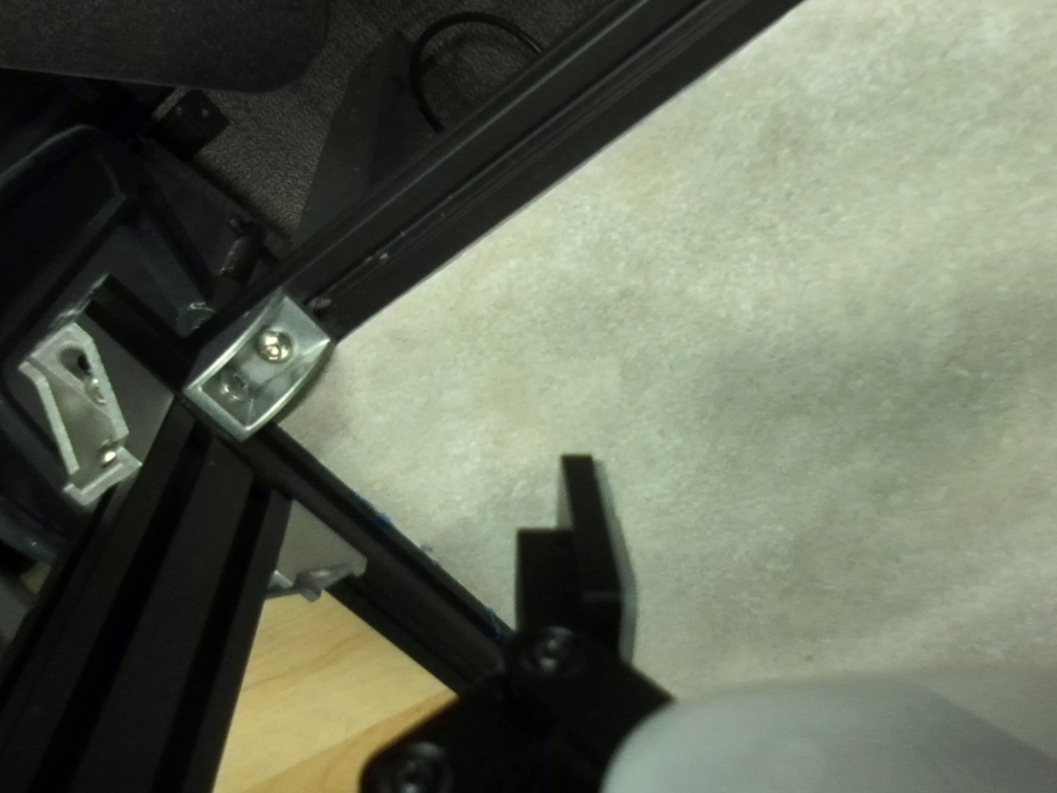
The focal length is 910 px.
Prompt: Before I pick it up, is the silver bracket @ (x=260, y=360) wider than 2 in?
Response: Nope

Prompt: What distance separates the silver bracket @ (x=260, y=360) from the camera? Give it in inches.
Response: Roughly 8.9 in

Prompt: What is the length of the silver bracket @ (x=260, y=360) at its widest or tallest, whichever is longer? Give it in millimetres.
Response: Roughly 35 mm

